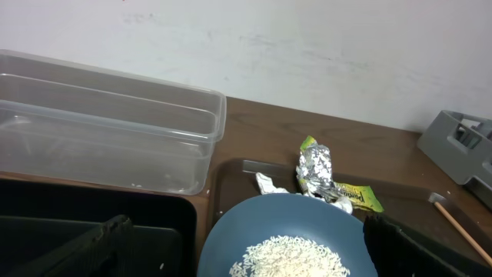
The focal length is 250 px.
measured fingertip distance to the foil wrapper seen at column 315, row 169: 287 mm
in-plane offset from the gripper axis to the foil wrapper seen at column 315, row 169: 98 mm right, then 128 mm down
